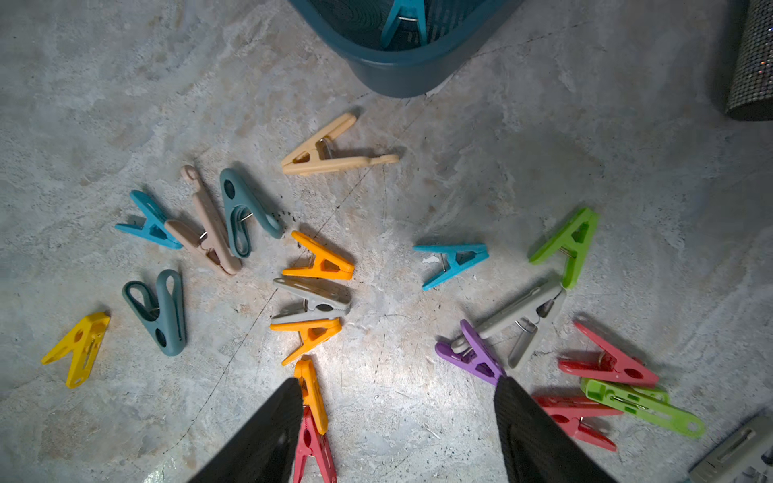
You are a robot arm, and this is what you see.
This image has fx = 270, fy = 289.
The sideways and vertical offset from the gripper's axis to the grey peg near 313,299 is 5.3 cm to the left and 2.7 cm down.
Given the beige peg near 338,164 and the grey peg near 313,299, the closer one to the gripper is the grey peg.
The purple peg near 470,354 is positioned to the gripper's right.
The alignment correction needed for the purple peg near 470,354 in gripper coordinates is 5.3 cm to the right and 5.9 cm down.
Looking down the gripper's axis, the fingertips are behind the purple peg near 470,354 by 6.9 cm.
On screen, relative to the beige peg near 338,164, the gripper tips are lower.
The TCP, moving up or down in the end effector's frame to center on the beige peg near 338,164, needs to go 4.9 cm up.
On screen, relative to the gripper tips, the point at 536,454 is lower.
